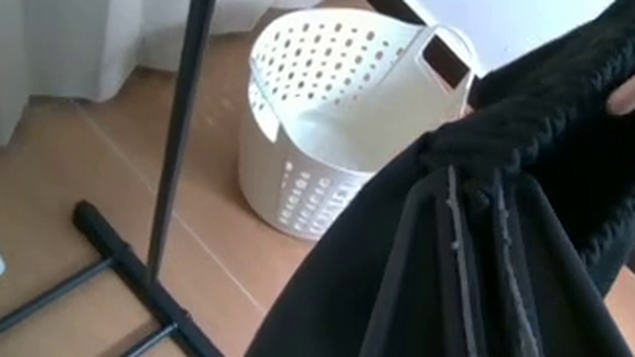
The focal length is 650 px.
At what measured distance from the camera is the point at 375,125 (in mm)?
1429

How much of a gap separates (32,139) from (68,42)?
21.8cm

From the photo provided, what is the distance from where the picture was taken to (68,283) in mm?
1160

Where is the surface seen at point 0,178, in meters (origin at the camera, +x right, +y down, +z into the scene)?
(-0.554, 0.002, 1.258)

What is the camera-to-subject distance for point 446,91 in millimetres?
1270

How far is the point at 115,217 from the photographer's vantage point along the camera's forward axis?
126.8 centimetres

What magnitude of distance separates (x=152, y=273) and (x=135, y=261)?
3.31 inches

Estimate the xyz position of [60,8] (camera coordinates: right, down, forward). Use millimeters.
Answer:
(-410, -275, 1151)

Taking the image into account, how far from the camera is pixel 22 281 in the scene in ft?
3.797

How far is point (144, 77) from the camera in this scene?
4.872 ft

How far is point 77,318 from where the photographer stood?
1.144m

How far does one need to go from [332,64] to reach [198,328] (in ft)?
1.958

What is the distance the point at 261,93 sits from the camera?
1.051m

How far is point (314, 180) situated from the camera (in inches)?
43.00

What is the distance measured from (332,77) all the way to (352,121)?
0.112 metres

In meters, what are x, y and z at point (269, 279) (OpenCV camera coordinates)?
(-0.088, 0.193, 1.269)

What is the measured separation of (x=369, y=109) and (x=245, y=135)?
0.346 metres
